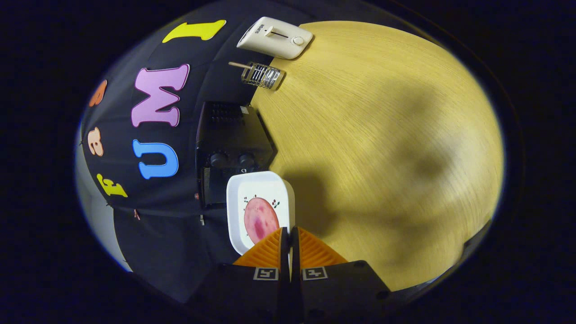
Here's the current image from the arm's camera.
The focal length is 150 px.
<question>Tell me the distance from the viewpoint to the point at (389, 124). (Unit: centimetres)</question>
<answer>14.3 centimetres</answer>
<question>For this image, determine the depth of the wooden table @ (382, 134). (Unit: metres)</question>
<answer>0.153 metres</answer>
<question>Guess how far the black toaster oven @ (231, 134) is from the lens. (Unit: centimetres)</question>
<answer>30.4 centimetres</answer>
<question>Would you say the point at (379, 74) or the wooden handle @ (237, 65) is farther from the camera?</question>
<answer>The wooden handle @ (237, 65)</answer>
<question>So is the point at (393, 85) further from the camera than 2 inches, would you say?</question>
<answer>Yep</answer>
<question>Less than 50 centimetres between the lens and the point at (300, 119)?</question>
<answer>Yep</answer>
